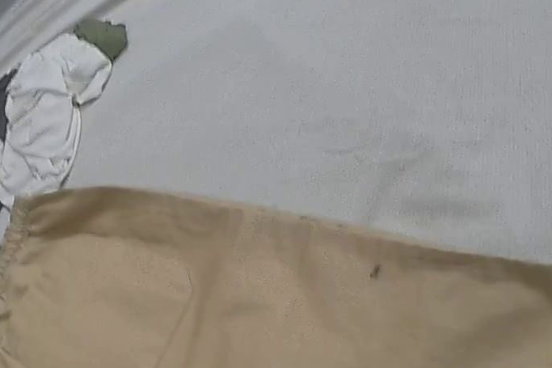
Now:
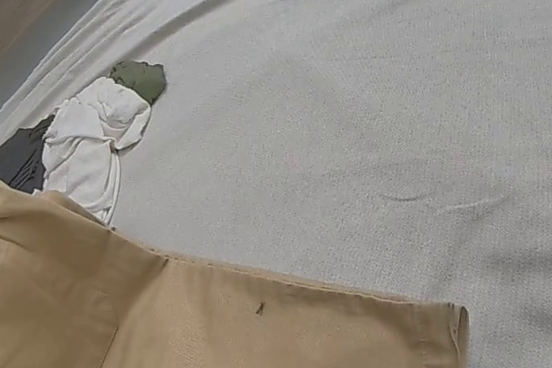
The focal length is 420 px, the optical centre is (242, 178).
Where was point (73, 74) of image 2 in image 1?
[35, 30]
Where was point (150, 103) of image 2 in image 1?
[111, 60]
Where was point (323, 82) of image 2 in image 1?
[274, 46]
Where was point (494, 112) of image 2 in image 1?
[422, 80]
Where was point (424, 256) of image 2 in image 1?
[351, 200]
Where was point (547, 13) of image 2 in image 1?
out of view
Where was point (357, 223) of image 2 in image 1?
[295, 171]
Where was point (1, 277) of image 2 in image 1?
moved
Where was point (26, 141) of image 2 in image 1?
out of view
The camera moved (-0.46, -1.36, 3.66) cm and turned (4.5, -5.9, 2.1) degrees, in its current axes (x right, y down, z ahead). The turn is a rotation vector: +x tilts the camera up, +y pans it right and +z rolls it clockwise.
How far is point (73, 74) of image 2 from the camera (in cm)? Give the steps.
Same point in image 1: (35, 30)
Lens distortion: too large to triangulate
Depth ≈ 80.8 cm
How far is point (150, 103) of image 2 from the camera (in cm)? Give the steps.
Same point in image 1: (111, 60)
Lens distortion: too large to triangulate
Depth ≈ 55.9 cm
